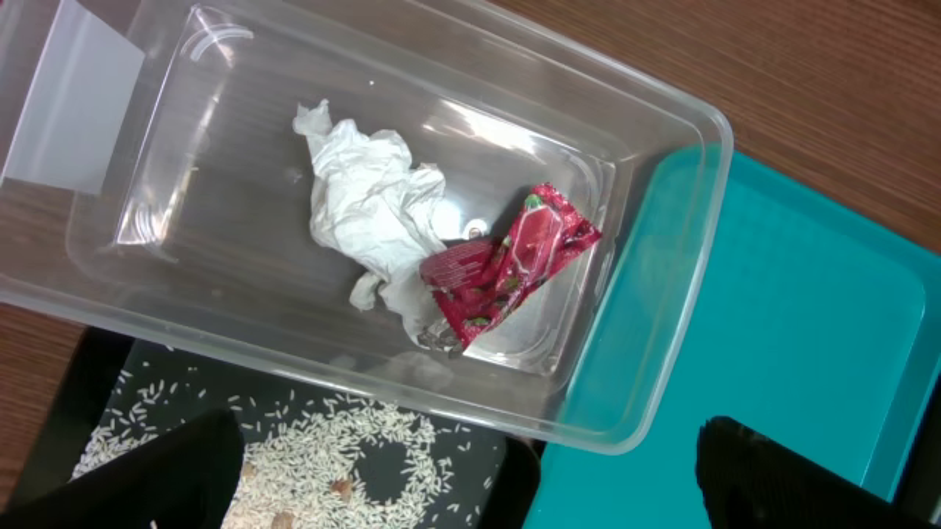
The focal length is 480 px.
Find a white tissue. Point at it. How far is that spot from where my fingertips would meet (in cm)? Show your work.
Where the fingertips would meet: at (468, 435), depth ≈ 9.5 cm
White tissue: at (374, 197), depth ≈ 26.1 cm
Ahead = object depth − fingertip depth = 26.1 − 9.5 = 16.6 cm
Right of the fingertips ≈ -5.3 cm
Down from the fingertips ≈ -7.1 cm
Distance = √(ahead² + right² + down²) = √(16.6² + (-5.3)² + (-7.1)²) = 18.8 cm
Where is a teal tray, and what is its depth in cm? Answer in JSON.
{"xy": [809, 359], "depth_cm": 38.5}
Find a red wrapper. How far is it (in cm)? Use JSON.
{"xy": [485, 274], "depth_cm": 28.8}
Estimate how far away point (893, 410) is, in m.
0.400
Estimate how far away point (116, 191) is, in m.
0.269
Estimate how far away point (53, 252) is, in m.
0.266
